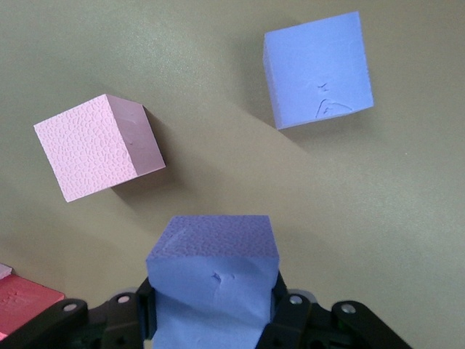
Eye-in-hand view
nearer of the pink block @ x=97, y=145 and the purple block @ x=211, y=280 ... the purple block
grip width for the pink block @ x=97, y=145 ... 8 centimetres
